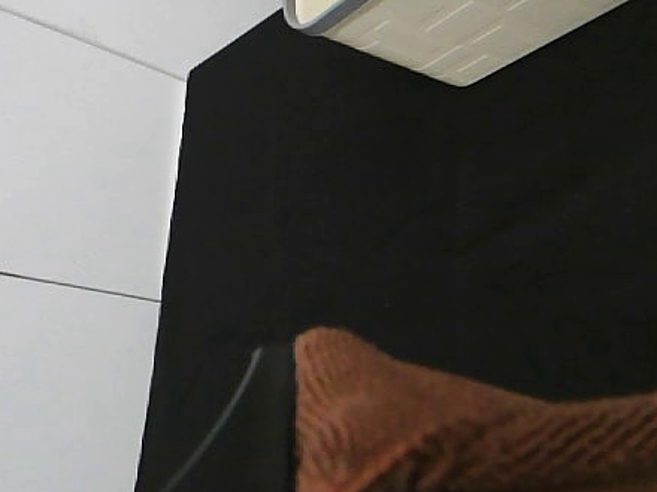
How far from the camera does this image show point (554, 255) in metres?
0.639

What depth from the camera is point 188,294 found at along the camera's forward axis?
1087 millimetres

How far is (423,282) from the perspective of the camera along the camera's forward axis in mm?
745

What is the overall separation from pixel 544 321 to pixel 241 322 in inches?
17.61

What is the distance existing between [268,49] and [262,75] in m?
0.039

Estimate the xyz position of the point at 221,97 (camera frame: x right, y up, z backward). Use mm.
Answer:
(-167, 232, -1133)

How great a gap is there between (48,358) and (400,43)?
616 millimetres

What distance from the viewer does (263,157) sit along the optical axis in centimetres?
101.1

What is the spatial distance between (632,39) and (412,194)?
0.256m

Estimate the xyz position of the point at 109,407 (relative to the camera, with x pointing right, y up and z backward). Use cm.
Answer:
(-29.7, -21.9, -100.7)

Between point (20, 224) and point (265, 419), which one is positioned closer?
point (265, 419)

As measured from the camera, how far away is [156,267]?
1.087m

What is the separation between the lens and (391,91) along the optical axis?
837 mm

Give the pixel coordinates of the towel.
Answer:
(494, 461)

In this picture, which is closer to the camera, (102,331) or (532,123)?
(532,123)

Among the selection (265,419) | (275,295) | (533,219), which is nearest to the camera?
(265,419)

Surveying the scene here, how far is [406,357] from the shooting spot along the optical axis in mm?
744

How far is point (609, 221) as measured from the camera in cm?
60.7
